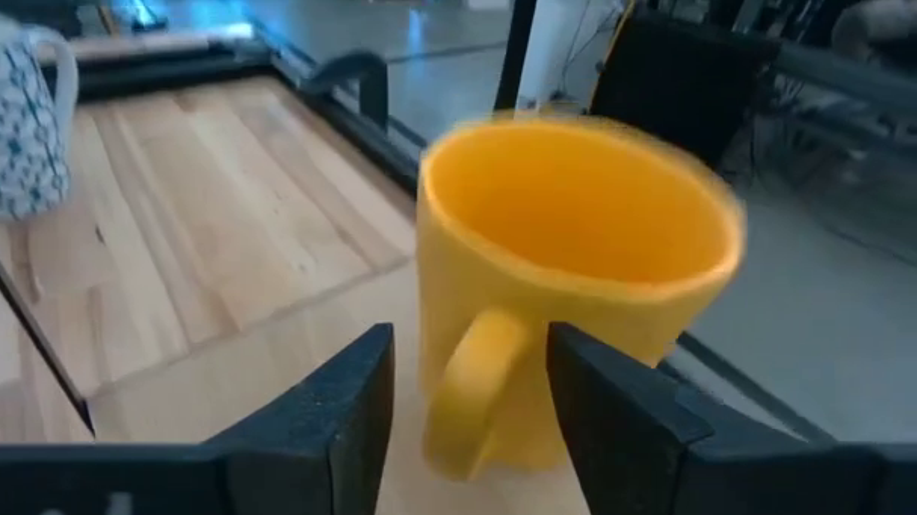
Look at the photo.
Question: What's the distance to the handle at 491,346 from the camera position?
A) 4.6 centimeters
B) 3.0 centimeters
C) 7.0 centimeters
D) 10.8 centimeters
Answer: D

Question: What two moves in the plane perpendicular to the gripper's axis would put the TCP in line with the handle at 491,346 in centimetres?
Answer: right 0.3 centimeters; down 0.1 centimeters

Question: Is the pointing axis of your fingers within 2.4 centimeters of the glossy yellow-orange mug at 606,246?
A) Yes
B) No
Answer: B

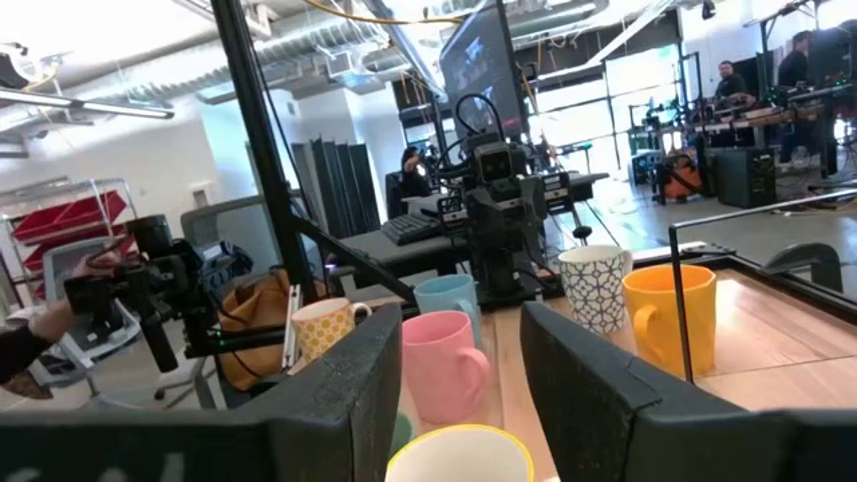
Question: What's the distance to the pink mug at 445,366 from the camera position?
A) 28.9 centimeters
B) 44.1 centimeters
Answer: B

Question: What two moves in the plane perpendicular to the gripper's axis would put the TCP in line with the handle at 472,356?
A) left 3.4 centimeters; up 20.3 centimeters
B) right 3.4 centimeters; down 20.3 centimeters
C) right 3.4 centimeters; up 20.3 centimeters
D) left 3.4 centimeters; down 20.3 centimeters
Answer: B

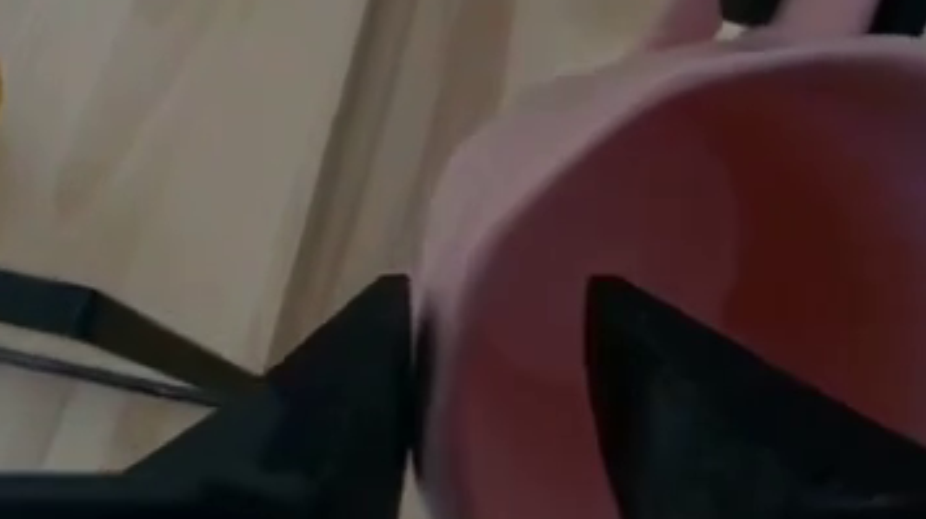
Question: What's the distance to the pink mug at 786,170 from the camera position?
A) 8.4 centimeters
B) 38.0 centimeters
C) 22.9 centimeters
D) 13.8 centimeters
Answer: D

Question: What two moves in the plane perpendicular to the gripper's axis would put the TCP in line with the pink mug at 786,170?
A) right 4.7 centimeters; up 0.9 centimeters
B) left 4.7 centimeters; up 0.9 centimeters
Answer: A

